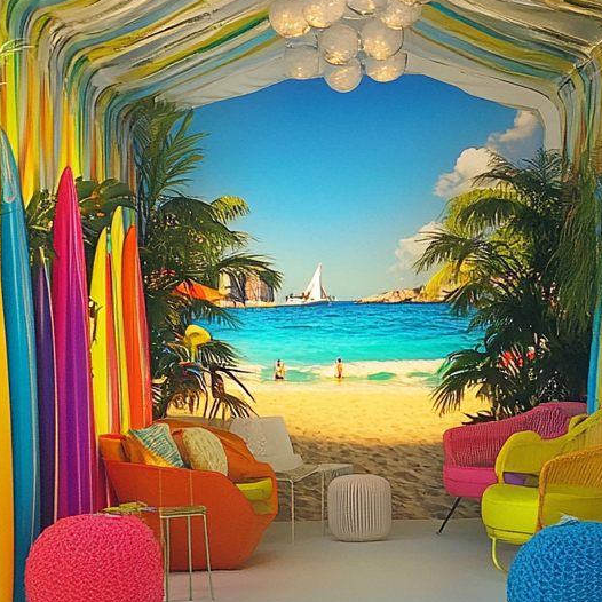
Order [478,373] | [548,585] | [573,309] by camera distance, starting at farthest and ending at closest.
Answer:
[478,373] → [573,309] → [548,585]

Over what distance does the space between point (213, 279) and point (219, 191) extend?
2.22ft

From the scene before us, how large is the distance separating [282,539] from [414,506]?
4.77ft

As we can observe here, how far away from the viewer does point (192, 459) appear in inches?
299

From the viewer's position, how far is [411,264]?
31.8 ft

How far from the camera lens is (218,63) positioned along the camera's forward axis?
28.3 ft

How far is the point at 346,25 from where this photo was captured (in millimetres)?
7226

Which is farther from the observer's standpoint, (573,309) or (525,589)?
(573,309)

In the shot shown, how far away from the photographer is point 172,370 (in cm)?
893

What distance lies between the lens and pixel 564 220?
8.28 meters

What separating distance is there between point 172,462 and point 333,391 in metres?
2.79

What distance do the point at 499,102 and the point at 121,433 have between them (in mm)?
3893

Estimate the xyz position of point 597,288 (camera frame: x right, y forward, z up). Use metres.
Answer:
(1.67, 7.19, 0.07)

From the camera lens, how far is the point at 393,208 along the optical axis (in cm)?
976

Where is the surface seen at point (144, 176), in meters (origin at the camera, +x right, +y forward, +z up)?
(-1.11, 9.18, 0.88)

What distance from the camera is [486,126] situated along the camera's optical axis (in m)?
9.43

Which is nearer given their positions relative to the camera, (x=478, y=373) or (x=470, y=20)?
(x=470, y=20)

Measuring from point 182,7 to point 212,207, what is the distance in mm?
2659

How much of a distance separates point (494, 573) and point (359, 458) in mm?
2975

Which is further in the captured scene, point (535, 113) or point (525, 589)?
point (535, 113)

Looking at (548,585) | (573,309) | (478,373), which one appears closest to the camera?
(548,585)

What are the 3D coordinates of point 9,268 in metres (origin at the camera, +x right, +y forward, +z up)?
(-1.22, 5.44, 0.14)

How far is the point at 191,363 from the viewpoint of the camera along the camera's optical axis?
9.37m
